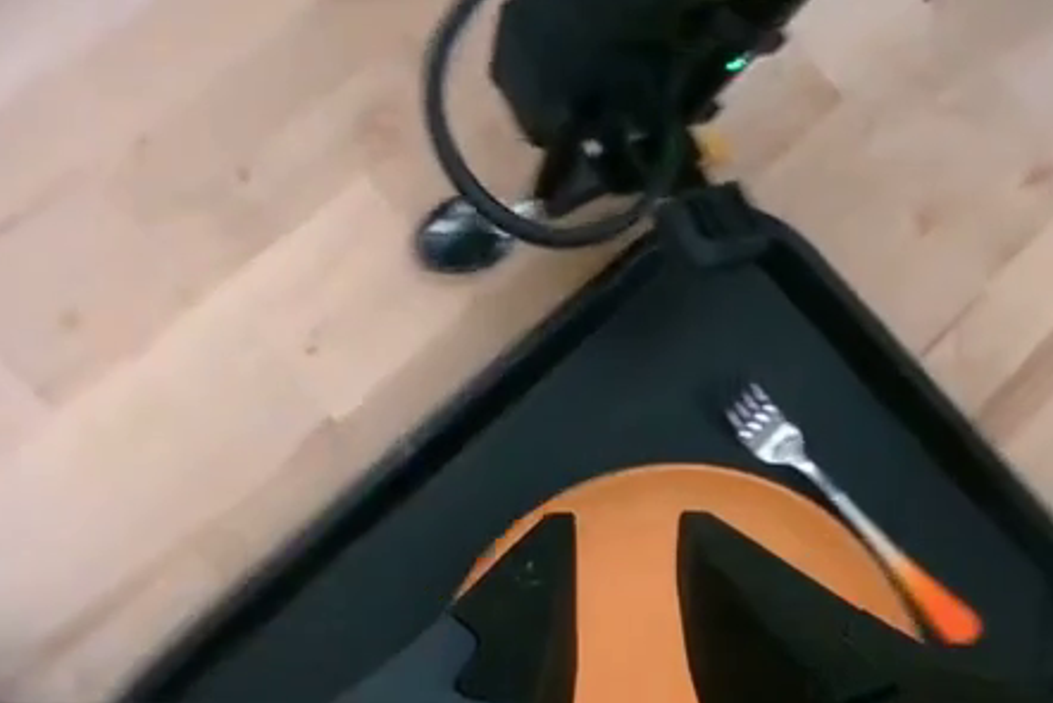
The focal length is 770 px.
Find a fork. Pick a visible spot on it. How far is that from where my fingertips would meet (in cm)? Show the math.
Where the fingertips would meet: pixel (630, 557), depth ≈ 11.0 cm
Fork: pixel (773, 439), depth ≈ 42.0 cm
Ahead = object depth - fingertip depth = 42.0 - 11.0 = 31.0 cm
Right of the fingertips ≈ 10.6 cm
Down from the fingertips ≈ -0.9 cm
Straight-line distance = sqrt(ahead^2 + right^2 + down^2) = sqrt(31.0^2 + 10.6^2 + (-0.9)^2) = 32.8 cm
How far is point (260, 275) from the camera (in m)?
0.395
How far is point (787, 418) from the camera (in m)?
0.425
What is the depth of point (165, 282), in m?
0.387
